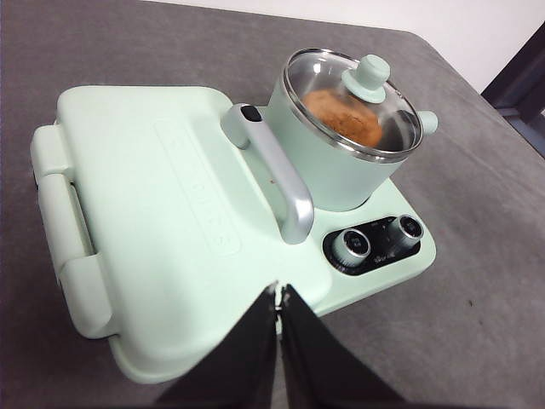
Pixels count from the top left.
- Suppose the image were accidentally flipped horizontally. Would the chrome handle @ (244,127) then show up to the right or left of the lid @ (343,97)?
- right
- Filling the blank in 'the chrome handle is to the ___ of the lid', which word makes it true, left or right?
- left
